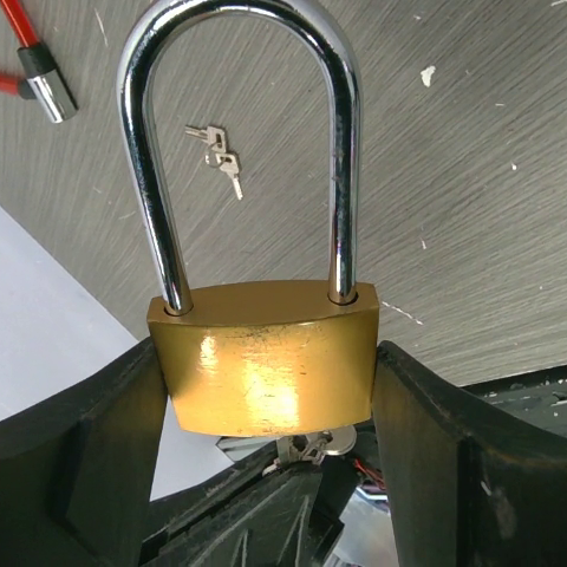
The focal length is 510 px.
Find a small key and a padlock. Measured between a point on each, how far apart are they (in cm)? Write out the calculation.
Small key: pixel (213, 135), depth ≈ 36.1 cm
Padlock: pixel (265, 343), depth ≈ 12.8 cm
Gap across the image ≈ 13.0 cm
Depth gap = 36.1 − 12.8 = 23.3 cm
Total distance = √(gap across the image² + depth gap²) = √(13.0² + 23.3²) = 26.7 cm
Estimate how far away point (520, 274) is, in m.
0.296
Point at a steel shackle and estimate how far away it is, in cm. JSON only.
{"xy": [157, 28], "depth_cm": 8.8}
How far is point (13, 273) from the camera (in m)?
0.772
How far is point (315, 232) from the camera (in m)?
0.372
